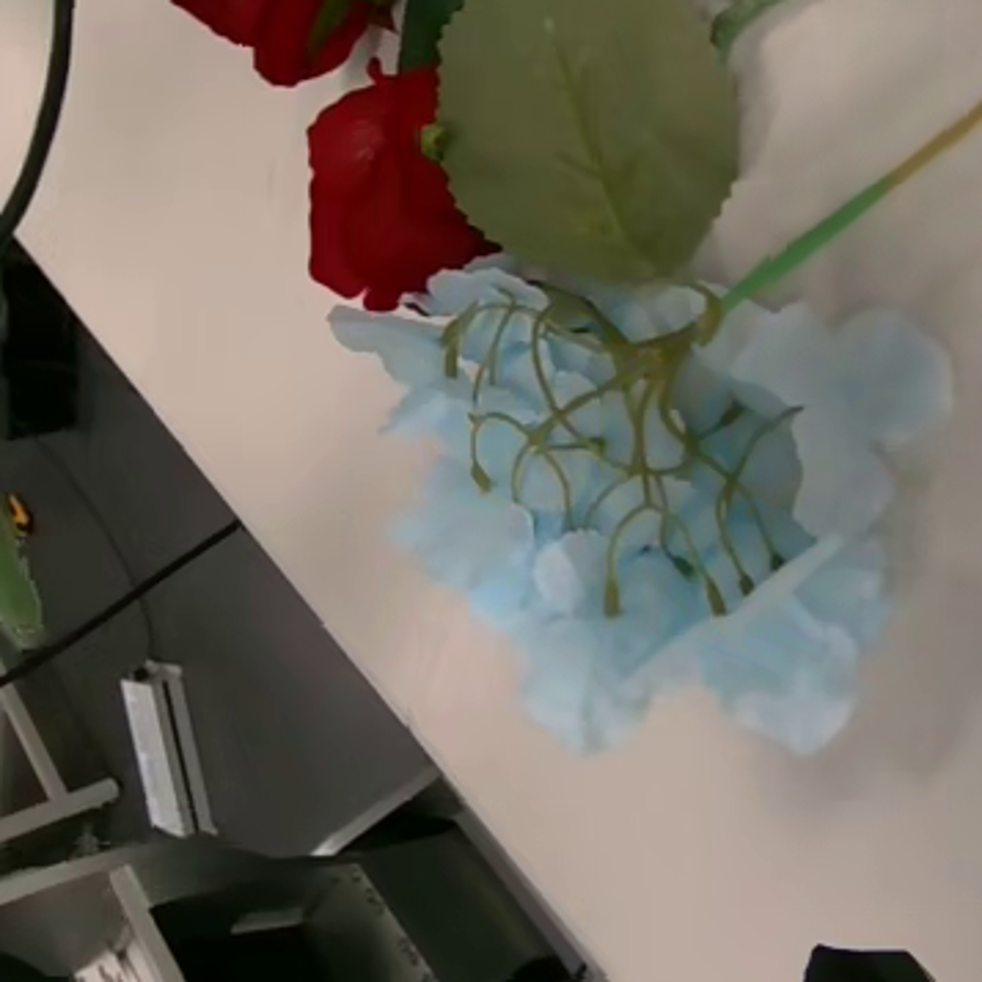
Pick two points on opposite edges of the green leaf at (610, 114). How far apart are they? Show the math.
Actual span ~ 9.0 cm
Edge pixels: (445, 34), (735, 174)
Apparent span = sqrt((735 - 445)**2 + (174 - 34)**2) = 322 px
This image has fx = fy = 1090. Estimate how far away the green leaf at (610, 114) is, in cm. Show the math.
Depth = focal length * actual span / apparent span = 1090 * 9.0 / 322 = 30.5 cm
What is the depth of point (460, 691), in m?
0.44
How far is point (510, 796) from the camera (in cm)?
42.5
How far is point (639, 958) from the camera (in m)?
0.38
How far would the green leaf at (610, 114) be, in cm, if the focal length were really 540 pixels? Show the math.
Depth = focal length * actual span / apparent span = 540 * 9.0 / 322 = 15.1 cm
